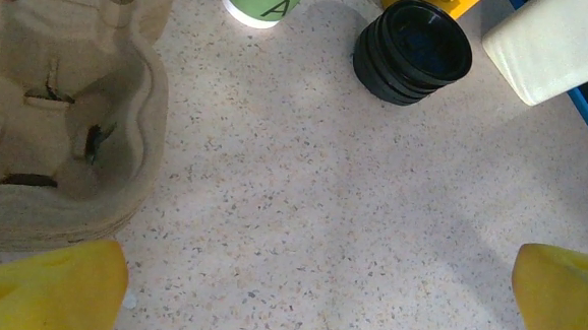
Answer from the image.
The planar move that aligns the end effector with the carrier at 58,49 is 12.4 cm left and 1.8 cm up.
The approach-axis offset between the TCP and the lids at 414,54 is 28.2 cm.
The lateral correction needed for the lids at 414,54 is to the right.
The approach depth from the fingertips to the carrier at 58,49 is about 11.1 cm.
